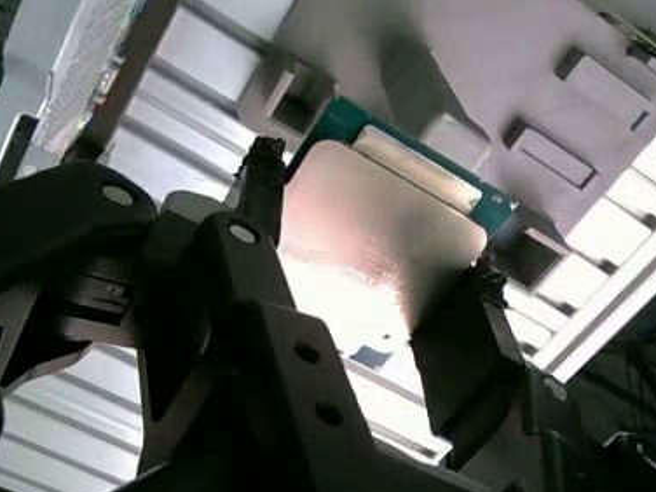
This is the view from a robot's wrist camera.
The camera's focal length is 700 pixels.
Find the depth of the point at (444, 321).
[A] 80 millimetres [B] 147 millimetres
B
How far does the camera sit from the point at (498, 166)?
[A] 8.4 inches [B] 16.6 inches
B
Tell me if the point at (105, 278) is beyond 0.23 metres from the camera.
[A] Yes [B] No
B
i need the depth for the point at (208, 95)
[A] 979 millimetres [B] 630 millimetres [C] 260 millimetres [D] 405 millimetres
D
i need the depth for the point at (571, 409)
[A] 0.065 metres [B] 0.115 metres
B
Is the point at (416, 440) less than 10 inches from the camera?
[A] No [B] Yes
A
